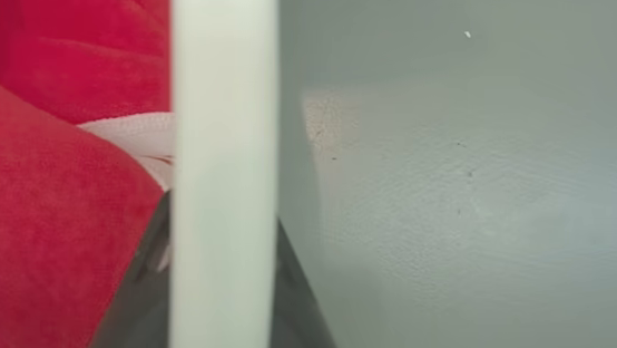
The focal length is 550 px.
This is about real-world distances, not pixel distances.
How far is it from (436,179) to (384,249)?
3.2cm

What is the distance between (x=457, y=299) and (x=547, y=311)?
0.101 feet

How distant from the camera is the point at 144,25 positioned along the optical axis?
0.538ft

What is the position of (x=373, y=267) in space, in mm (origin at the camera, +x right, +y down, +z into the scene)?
(23, 34, 207)

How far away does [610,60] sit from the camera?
20.9 cm

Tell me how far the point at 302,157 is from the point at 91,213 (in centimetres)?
10.2

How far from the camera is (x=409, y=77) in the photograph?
8.30 inches

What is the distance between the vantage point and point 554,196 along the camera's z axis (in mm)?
207

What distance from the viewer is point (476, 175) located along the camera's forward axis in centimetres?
20.8

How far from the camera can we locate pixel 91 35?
159 millimetres

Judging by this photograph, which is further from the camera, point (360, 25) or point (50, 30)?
point (360, 25)

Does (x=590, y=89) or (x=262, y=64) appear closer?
(x=262, y=64)

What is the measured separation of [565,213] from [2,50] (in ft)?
0.629

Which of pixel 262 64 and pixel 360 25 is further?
pixel 360 25

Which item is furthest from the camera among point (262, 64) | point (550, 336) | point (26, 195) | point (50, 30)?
point (550, 336)

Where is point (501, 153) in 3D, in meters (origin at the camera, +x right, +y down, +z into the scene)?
(0.069, -0.007, 0.209)

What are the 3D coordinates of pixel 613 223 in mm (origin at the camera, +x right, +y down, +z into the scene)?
(106, 17, 206)

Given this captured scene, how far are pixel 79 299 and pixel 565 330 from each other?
0.168 metres

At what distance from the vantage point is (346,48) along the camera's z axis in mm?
212

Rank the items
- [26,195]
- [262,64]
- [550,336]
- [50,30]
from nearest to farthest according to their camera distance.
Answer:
[262,64] < [26,195] < [50,30] < [550,336]

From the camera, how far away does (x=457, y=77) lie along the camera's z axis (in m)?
0.210

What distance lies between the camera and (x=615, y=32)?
209mm

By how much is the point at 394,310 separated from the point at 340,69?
0.092m
